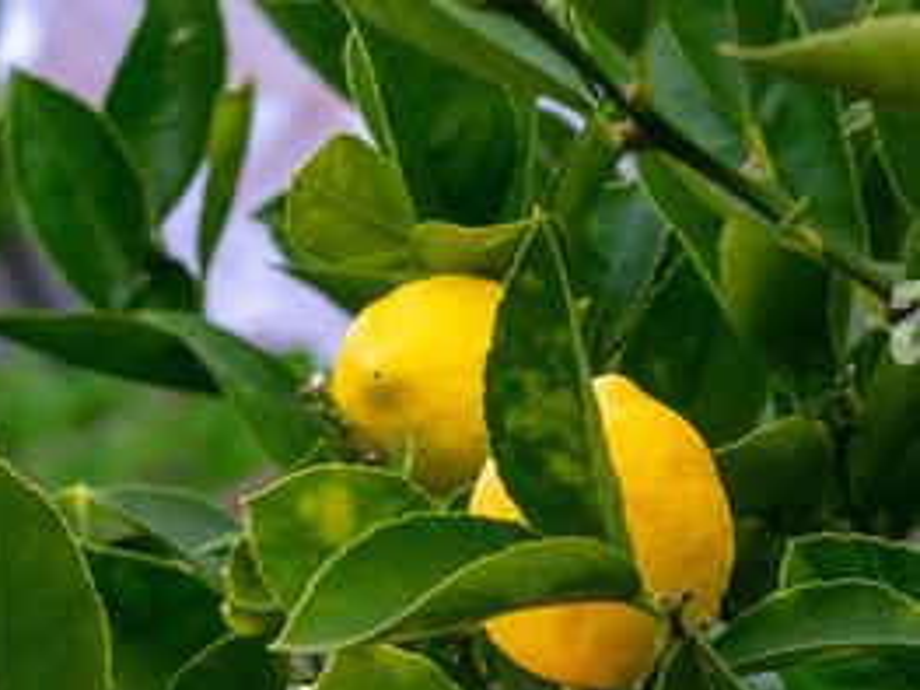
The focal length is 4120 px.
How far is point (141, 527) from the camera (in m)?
1.270
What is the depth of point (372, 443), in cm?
106.9
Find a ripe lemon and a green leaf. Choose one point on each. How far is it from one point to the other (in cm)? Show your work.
Ripe lemon: pixel (655, 537), depth ≈ 93.9 cm
Green leaf: pixel (19, 667), depth ≈ 99.2 cm
Difference across the image ≈ 15.3 cm
Depth difference = 99.2 − 93.9 = 5.3 cm
Total distance = √(difference across the image² + depth difference²) = √(15.3² + 5.3²) = 16.2 cm
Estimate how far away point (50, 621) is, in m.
0.991
